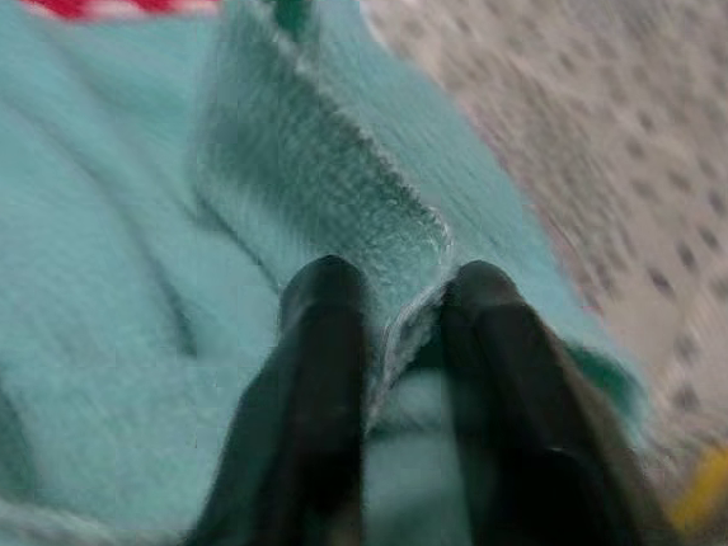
true distance the point at x=449, y=531 to the point at x=466, y=28: 18.9 cm
true distance the point at x=303, y=293 to the point at x=714, y=304: 13.6 cm
more remote of the point at x=714, y=304 and the point at x=48, y=188: the point at x=714, y=304
the point at x=78, y=474 z-depth: 6.8 cm
